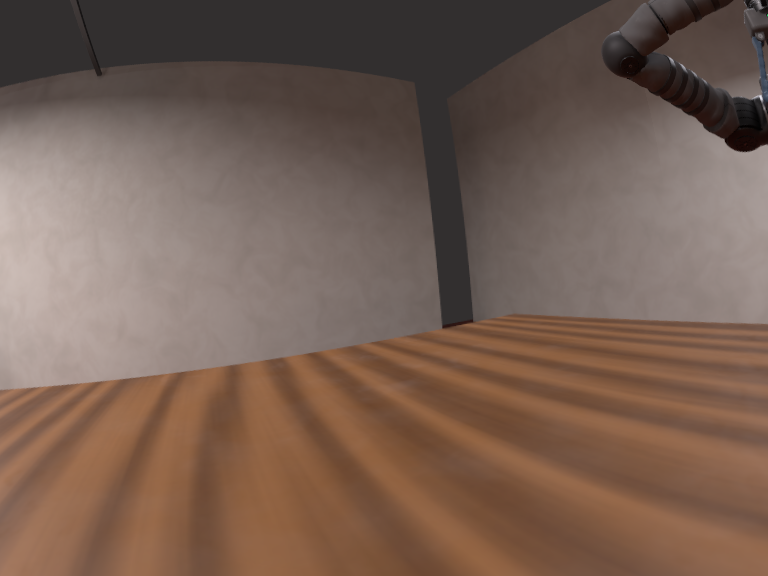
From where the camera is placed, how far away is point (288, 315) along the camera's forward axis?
4.452 m

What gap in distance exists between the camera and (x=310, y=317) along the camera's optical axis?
458.3 cm

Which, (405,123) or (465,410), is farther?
(405,123)

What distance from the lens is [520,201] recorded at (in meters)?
4.957

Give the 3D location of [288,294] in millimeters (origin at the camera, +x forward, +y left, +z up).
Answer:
(4456, 1195, -81)

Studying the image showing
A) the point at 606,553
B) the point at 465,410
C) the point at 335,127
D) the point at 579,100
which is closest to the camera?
the point at 606,553

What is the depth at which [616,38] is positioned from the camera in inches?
18.76

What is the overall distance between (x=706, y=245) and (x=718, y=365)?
3949 millimetres

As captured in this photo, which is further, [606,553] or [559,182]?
[559,182]

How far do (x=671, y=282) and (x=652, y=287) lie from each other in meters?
0.251

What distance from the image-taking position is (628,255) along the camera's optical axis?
3.540 metres

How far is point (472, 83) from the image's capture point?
5405 millimetres

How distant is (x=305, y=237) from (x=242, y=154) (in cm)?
136.8

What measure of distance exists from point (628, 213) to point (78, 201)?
6.474 m

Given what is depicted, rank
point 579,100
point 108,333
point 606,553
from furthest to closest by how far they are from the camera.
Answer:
point 579,100, point 108,333, point 606,553

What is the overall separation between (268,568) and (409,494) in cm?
6.0

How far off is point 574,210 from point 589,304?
121.0 centimetres

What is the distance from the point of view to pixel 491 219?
554.4 centimetres

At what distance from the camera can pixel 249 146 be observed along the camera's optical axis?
4.215m

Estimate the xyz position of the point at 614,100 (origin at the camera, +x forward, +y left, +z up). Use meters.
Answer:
(3.312, -2.727, 2.218)

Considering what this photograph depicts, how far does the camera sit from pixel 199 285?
394.8 cm

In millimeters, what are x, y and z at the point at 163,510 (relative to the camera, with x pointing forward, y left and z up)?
(106, 87, -88)

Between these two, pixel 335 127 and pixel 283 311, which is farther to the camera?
pixel 335 127
